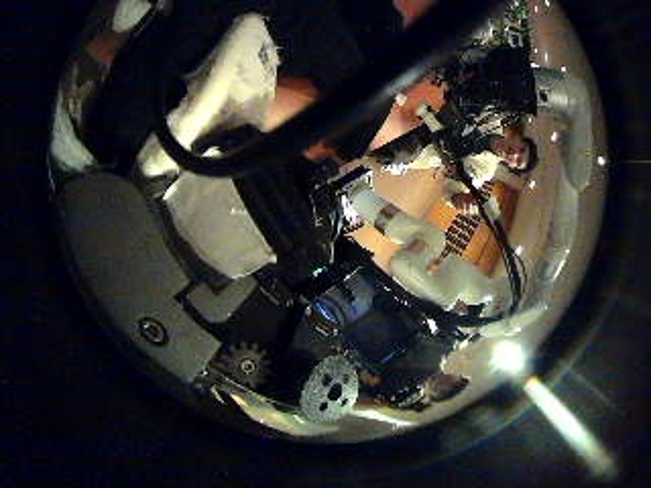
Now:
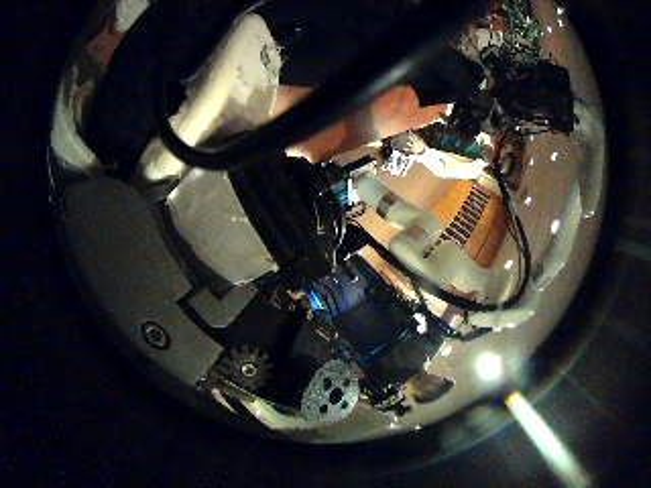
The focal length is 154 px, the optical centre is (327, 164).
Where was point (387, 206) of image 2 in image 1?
[386, 221]
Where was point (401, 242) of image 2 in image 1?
[403, 259]
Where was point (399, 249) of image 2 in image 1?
[400, 265]
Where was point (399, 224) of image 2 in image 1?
[400, 239]
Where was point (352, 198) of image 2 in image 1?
[350, 213]
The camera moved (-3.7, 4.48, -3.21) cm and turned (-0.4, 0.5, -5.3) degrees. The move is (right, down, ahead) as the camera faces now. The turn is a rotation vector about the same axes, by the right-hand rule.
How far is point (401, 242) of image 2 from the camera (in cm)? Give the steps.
Match in image 1: (403, 259)
Lens distortion: too large to triangulate
Depth by eye ~ 31.9 cm
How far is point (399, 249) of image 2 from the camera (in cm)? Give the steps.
Match in image 1: (400, 265)
Lens distortion: too large to triangulate
Depth by eye ~ 31.4 cm
